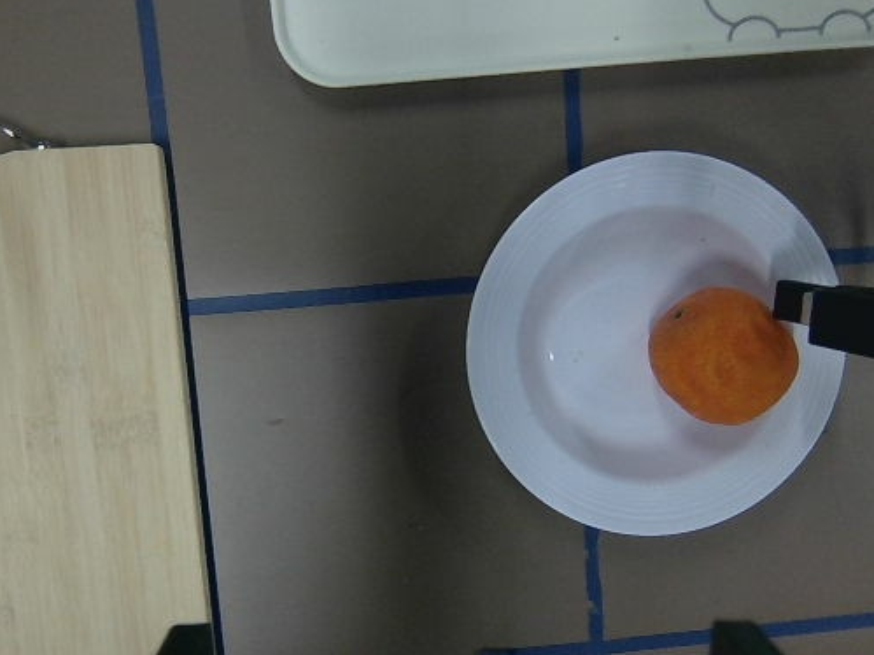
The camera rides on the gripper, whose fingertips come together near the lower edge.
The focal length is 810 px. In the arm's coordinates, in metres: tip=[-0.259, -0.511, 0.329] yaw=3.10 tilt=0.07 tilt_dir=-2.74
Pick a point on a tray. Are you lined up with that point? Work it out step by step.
Tray: pixel (373, 6)
Going straight down, the gripper lands at: (383, 400)
Offset right in the image ≈ 0.001 m
Offset up in the image ≈ 0.227 m
Image right, in the arm's axes = (cos(yaw), sin(yaw)) = (cos(3.10), sin(3.10)) = (-0.999, 0.042)
Image up, in the arm's axes = (-sin(yaw), cos(yaw)) = (-0.042, -0.999)
Move = offset right · image right + offset up · image up = 0.001 · (-0.999, 0.042) + 0.227 · (-0.042, -0.999) = (-0.011, -0.227) m
New position = tip + move = (-0.259, -0.511) + (-0.011, -0.227) = (-0.270, -0.738) m
Distance to move = √((-0.011)² + (-0.227)²) = 0.227 m
Lined up (within 0.02 m)? 0.227 ≥ 0.02, so no
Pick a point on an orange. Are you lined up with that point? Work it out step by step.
Orange: pixel (724, 356)
Going straight down, the gripper lands at: (383, 400)
Offset right in the image ≈ 0.179 m
Offset up in the image ≈ 0.027 m
Image right, in the arm's axes = (cos(yaw), sin(yaw)) = (cos(3.10), sin(3.10)) = (-0.999, 0.042)
Image up, in the arm's axes = (-sin(yaw), cos(yaw)) = (-0.042, -0.999)
Move = offset right · image right + offset up · image up = 0.179 · (-0.999, 0.042) + 0.027 · (-0.042, -0.999) = (-0.180, -0.019) m
New position = tip + move = (-0.259, -0.511) + (-0.180, -0.019) = (-0.439, -0.530) m
Distance to move = √((-0.180)² + (-0.019)²) = 0.181 m
Lined up (within 0.02 m)? 0.181 ≥ 0.02, so no
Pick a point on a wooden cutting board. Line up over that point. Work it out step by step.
Wooden cutting board: pixel (14, 550)
Going straight down, the gripper lands at: (383, 400)
Offset right in the image ≈ -0.220 m
Offset up in the image ≈ -0.081 m
Image right, in the arm's axes = (cos(yaw), sin(yaw)) = (cos(3.10), sin(3.10)) = (-0.999, 0.042)
Image up, in the arm's axes = (-sin(yaw), cos(yaw)) = (-0.042, -0.999)
Move = offset right · image right + offset up · image up = -0.220 · (-0.999, 0.042) + (-0.081) · (-0.042, -0.999) = (0.223, 0.072) m
New position = tip + move = (-0.259, -0.511) + (0.223, 0.072) = (-0.036, -0.439) m
Distance to move = √(0.223² + 0.072²) = 0.234 m
Lined up to begin with (within 0.02 m)? 0.234 ≥ 0.02, so no
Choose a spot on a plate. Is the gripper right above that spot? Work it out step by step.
Plate: pixel (638, 230)
Going straight down, the gripper lands at: (383, 400)
Offset right in the image ≈ 0.149 m
Offset up in the image ≈ 0.097 m
Image right, in the arm's axes = (cos(yaw), sin(yaw)) = (cos(3.10), sin(3.10)) = (-0.999, 0.042)
Image up, in the arm's axes = (-sin(yaw), cos(yaw)) = (-0.042, -0.999)
Move = offset right · image right + offset up · image up = 0.149 · (-0.999, 0.042) + 0.097 · (-0.042, -0.999) = (-0.153, -0.091) m
New position = tip + move = (-0.259, -0.511) + (-0.153, -0.091) = (-0.412, -0.602) m
Distance to move = √((-0.153)² + (-0.091)²) = 0.178 m
Lined up (within 0.02 m)? 0.178 ≥ 0.02, so no
